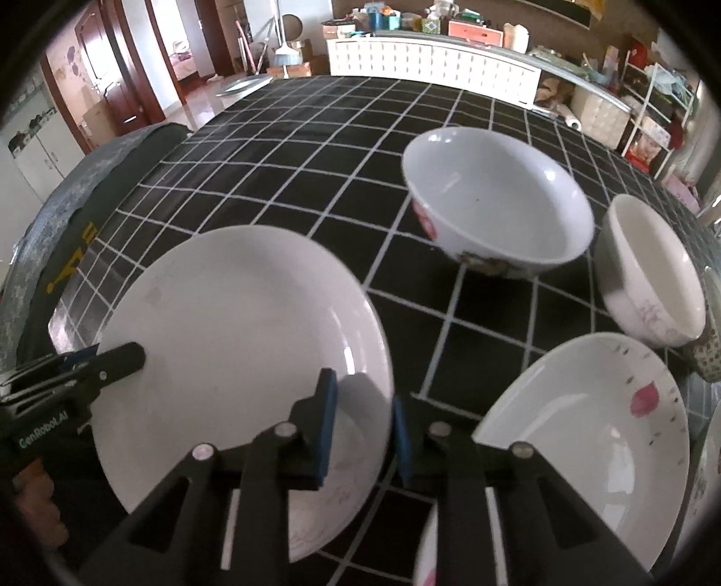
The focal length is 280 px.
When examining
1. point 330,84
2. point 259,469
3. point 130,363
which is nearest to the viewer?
point 259,469

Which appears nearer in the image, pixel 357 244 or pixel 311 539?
pixel 311 539

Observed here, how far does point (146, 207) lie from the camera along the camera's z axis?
0.732ft

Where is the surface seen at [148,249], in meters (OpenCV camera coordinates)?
(-0.194, -0.050, 0.190)

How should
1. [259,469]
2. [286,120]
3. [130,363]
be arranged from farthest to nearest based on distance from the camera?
[286,120] → [130,363] → [259,469]

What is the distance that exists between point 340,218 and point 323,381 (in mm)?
118

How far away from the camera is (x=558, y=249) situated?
0.119 m

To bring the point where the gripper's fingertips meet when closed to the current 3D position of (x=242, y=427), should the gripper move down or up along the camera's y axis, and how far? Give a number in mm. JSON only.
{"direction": "down", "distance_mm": 24}

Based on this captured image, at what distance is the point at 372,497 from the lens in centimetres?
10.4

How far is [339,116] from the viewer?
264 mm

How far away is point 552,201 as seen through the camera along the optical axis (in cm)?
13.4

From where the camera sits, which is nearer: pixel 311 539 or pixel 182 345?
pixel 311 539

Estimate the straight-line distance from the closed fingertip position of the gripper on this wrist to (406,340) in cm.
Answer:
3.1

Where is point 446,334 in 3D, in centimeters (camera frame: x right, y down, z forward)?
(4.5, 1.5, 14.1)

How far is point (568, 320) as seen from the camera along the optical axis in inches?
5.43

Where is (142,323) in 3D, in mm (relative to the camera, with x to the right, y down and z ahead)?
(-139, 11, 134)

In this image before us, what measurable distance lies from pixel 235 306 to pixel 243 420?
63 mm

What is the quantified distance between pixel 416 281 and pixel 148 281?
16.8 centimetres

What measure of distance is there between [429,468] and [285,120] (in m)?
0.359

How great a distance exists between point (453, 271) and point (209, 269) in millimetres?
146

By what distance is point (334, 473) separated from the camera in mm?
98

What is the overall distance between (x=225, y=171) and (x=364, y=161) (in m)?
0.142

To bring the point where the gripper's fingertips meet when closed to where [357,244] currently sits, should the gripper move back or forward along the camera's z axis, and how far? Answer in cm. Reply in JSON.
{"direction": "forward", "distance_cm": 4.2}

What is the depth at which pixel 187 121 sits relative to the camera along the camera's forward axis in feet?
4.855

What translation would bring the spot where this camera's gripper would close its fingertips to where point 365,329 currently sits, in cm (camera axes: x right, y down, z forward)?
(0.0, -2.6, -1.3)

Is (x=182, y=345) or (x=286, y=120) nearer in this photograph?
(x=182, y=345)

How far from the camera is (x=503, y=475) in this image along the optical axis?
0.061 metres
